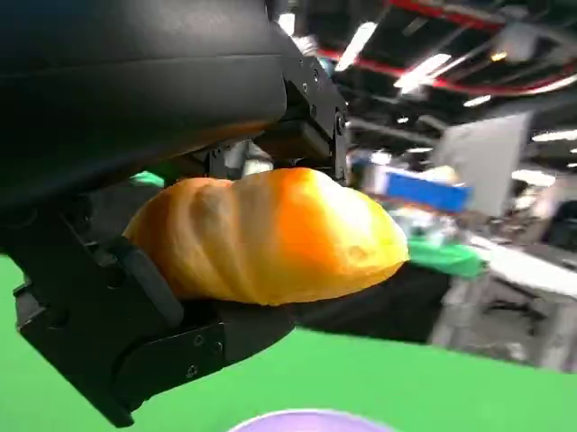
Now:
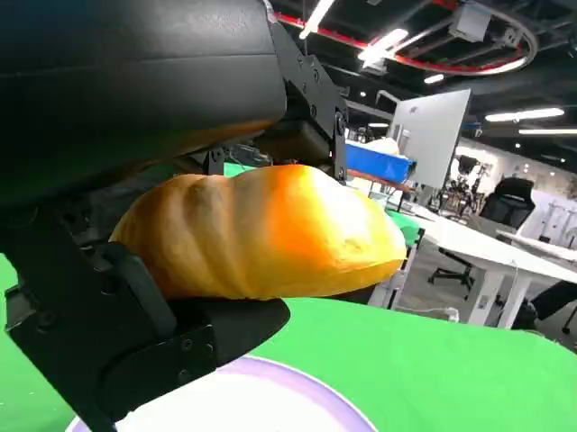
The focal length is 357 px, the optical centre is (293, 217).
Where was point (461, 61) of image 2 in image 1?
[505, 82]
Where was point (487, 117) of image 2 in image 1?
[536, 137]
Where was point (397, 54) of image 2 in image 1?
[436, 79]
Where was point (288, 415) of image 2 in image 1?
out of view
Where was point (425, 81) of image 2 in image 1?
[467, 104]
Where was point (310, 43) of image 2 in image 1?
[349, 75]
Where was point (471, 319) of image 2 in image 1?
[542, 360]
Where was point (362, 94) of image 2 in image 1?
[402, 120]
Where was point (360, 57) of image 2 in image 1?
[397, 84]
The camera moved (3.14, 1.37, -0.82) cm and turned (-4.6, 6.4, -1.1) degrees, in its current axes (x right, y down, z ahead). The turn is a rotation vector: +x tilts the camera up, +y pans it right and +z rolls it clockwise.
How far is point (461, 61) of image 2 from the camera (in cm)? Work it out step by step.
Same point in image 1: (505, 82)
Lens distortion: small
Corrected for the turn = (505, 82) rotated by (4.6, -6.4, 1.1) degrees = (463, 61)
Parallax in x = 463 - 461 = 2 px, too small to triangulate
Depth: about 541.9 cm
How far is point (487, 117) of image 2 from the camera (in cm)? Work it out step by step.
Same point in image 1: (536, 137)
Lens distortion: small
Corrected for the turn = (536, 137) rotated by (4.6, -6.4, 1.1) degrees = (487, 117)
Parallax in x = 487 - 487 = 0 px, too small to triangulate
Depth: about 536.4 cm
